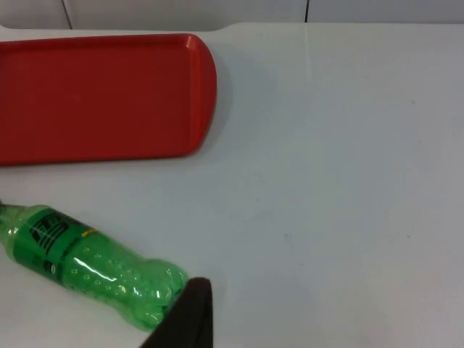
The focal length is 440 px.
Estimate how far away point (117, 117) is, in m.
0.584
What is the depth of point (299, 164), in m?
0.525
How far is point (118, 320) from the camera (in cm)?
40.7
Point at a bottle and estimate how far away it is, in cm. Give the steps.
Position in the image: (40, 238)
Endpoints: (70, 288), (98, 231)
Size in pixels = √((98 - 70)² + (288 - 231)²) = 64 px
Actual size ≈ 5.5 cm
Depth = focal length × actual size / size in pixels = 440 × 5.5 / 64 = 37.8 cm
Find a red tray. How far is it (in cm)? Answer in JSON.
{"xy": [109, 97], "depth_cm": 61.1}
